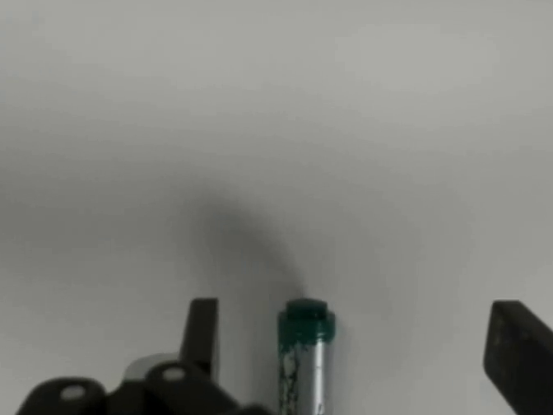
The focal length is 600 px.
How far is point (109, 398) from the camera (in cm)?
11.9
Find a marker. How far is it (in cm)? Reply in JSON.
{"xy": [306, 319], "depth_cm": 20.0}
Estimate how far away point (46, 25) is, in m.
0.194
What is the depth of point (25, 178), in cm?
20.1
